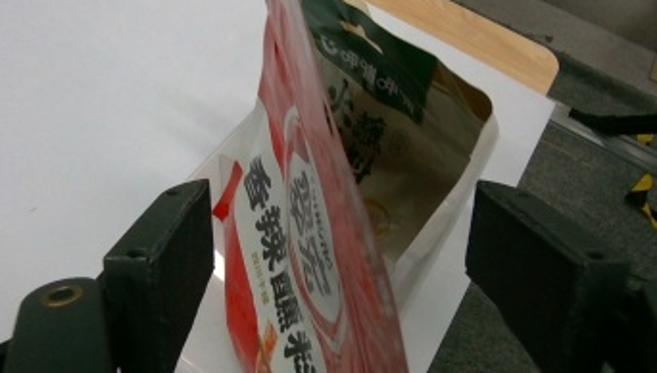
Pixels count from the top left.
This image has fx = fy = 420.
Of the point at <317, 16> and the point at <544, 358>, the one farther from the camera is the point at <317, 16>.
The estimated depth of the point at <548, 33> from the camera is 56 in.
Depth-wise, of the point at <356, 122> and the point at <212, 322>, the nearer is the point at <356, 122>.
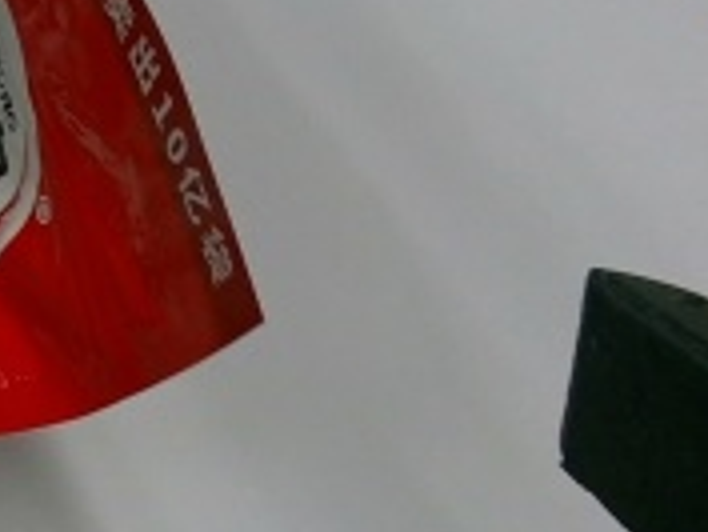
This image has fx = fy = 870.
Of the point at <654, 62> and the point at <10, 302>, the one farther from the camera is the point at <654, 62>.
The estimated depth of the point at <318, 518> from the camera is 9 in.
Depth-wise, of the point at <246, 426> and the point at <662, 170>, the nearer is the point at <246, 426>.
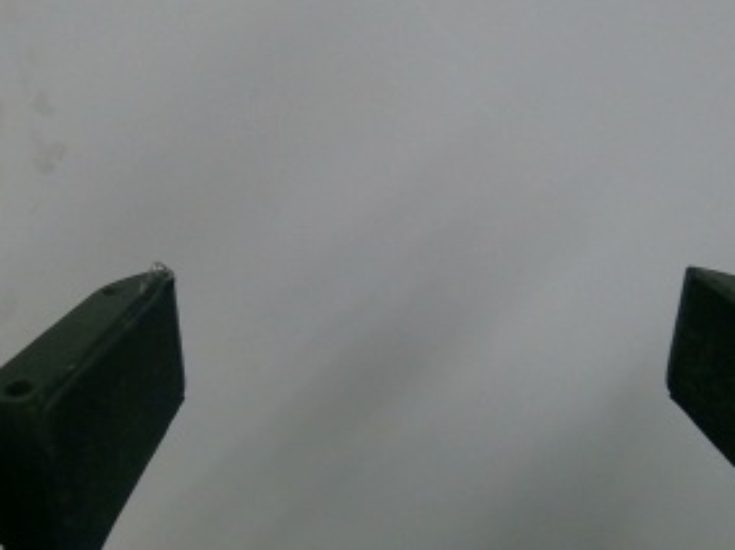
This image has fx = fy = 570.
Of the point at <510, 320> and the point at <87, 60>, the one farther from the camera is the point at <87, 60>.
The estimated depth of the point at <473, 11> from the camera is 8 in.
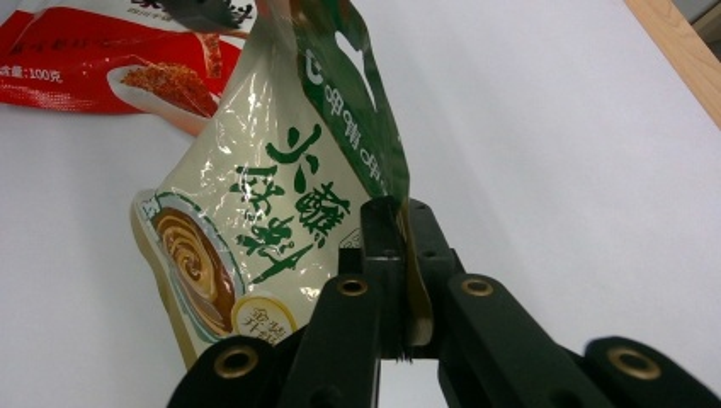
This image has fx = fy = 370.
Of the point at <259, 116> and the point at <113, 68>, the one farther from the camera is the point at <113, 68>.
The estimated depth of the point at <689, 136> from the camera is 11 in.
